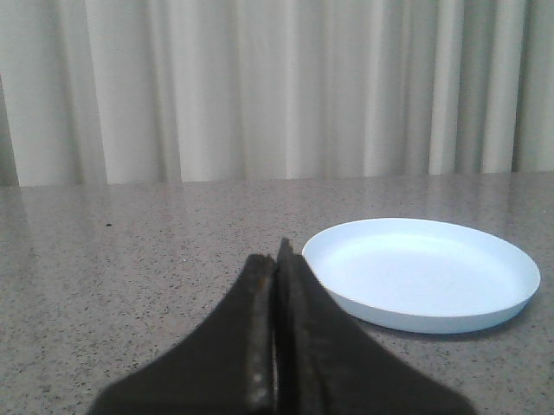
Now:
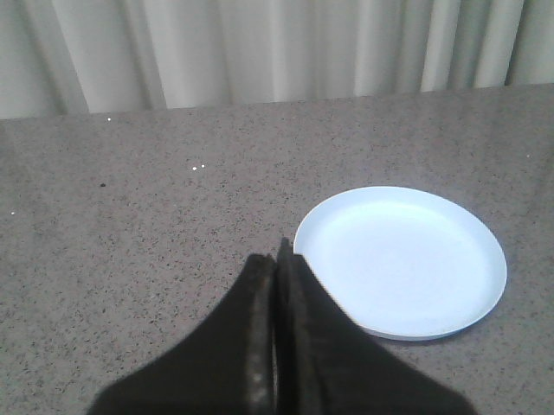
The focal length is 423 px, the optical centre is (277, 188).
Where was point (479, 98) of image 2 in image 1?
[488, 179]
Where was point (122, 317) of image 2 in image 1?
[102, 311]
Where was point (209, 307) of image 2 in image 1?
[201, 305]
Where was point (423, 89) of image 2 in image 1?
[431, 173]
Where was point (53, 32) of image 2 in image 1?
[90, 107]
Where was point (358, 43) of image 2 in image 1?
[366, 127]
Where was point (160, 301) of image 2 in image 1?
[148, 300]
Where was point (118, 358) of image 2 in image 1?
[88, 342]
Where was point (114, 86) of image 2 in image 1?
[136, 158]
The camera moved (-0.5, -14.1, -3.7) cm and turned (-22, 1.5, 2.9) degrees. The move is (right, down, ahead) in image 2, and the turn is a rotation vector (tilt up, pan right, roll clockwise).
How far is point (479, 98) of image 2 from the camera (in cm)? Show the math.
Match in image 1: (488, 179)
Lens distortion: small
With the camera's turn undone = (488, 179) rotated by (22, -1.5, -2.9) degrees = (488, -4)
Parallax in y = -4 - 98 = -102 px
Pixels from centre = -4 - 188 = -192 px
Depth = (focal length * move down - pixels from centre * move ahead) / parallax = (423 * (-14.1) - (-192) * (-3.7)) / (-102) = (-5964.3 - 710.4) / (-102) = -6674.7 / (-102) = 65.4 cm
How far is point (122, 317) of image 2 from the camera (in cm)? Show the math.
Match in image 1: (102, 311)
Lens distortion: small
With the camera's turn undone = (102, 311) rotated by (22, -1.5, -2.9) degrees = (98, 154)
Parallax in y = 154 - 317 = -163 px
Pixels from centre = 154 - 188 = -34 px
Depth = (focal length * move down - pixels from centre * move ahead) / parallax = (423 * (-14.1) - (-34) * (-3.7)) / (-163) = (-5964.3 - 125.8) / (-163) = -6090.1 / (-163) = 37.4 cm
